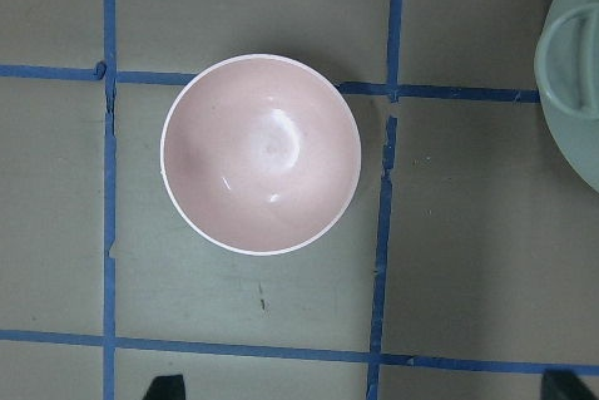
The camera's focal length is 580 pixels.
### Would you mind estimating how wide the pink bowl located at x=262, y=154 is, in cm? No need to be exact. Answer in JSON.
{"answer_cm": 15}

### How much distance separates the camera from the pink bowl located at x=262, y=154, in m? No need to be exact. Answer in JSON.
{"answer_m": 0.49}

